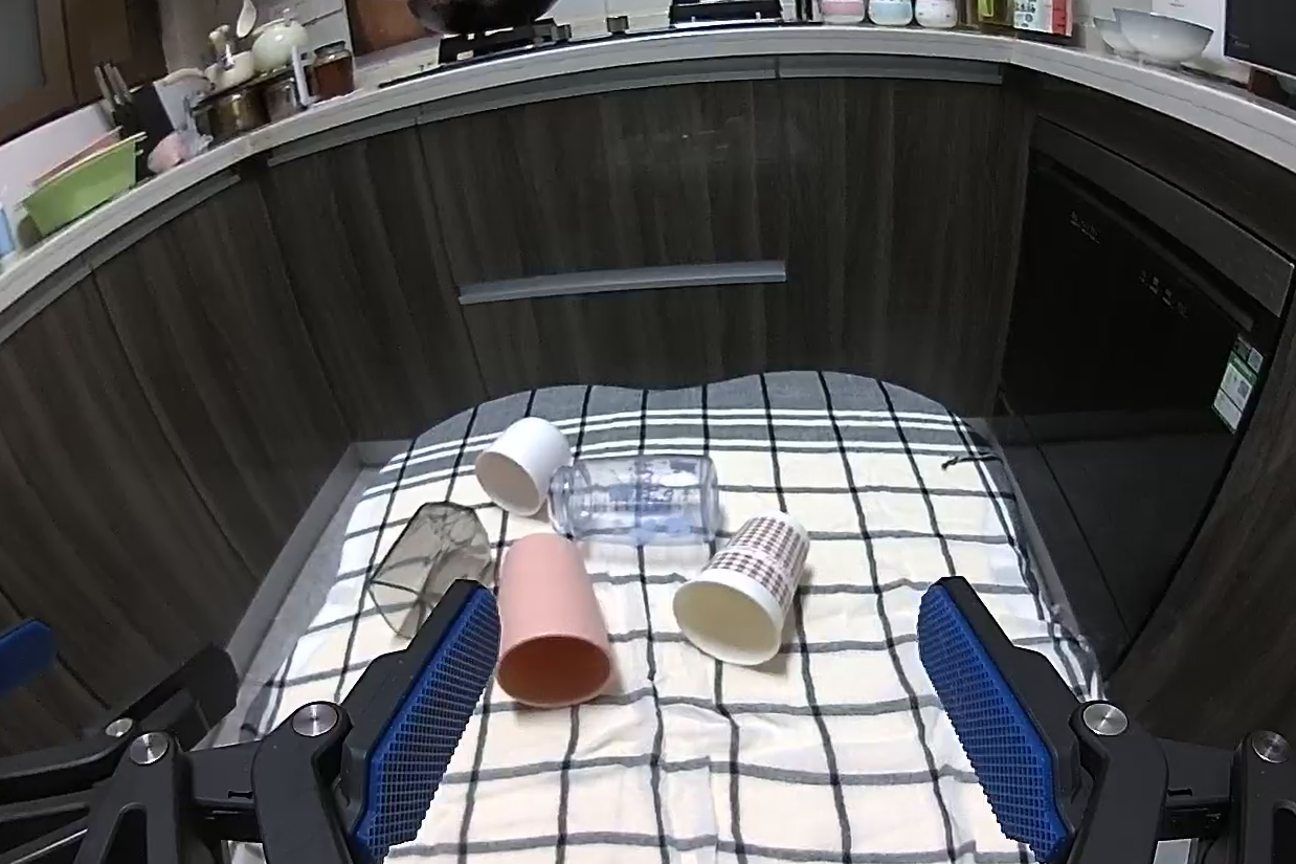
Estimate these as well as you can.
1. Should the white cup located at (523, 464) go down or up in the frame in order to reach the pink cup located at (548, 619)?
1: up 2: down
2: down
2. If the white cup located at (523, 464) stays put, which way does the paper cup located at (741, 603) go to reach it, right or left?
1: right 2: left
2: left
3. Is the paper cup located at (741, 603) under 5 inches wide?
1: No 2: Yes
2: Yes
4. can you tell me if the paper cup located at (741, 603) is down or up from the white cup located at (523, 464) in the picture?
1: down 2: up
1: down
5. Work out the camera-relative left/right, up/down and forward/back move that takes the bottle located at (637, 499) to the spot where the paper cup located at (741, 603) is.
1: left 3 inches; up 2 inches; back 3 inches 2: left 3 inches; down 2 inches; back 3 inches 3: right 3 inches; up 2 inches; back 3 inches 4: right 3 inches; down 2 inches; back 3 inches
4: right 3 inches; down 2 inches; back 3 inches
